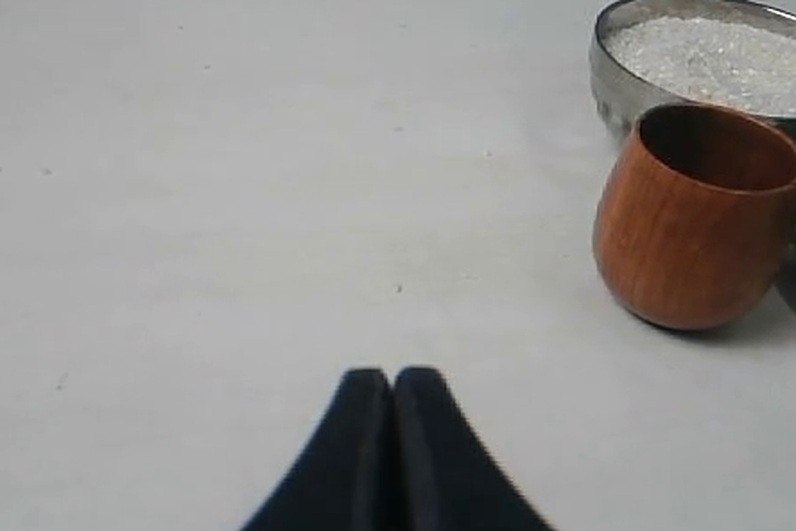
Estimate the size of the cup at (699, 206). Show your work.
True size ≈ 9.4 cm
Opposite edges: (655, 324), (735, 112)
Size in pixels = √((735 − 655)² + (324 − 112)²) = 227 px
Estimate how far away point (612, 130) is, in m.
0.452
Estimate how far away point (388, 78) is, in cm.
52.9
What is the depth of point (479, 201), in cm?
43.4
